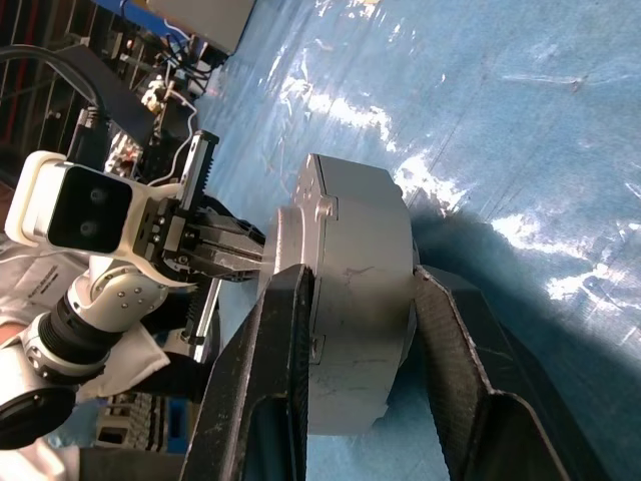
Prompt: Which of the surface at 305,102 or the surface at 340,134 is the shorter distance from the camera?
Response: surface at 340,134

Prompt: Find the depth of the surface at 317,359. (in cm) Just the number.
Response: 9.5

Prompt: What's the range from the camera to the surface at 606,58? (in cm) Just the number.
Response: 10.2

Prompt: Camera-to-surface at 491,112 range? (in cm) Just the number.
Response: 13.1

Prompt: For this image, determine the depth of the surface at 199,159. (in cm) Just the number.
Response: 22.5

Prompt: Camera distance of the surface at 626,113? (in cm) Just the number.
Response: 9.4

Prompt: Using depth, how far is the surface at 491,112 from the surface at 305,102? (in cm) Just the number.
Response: 20.0

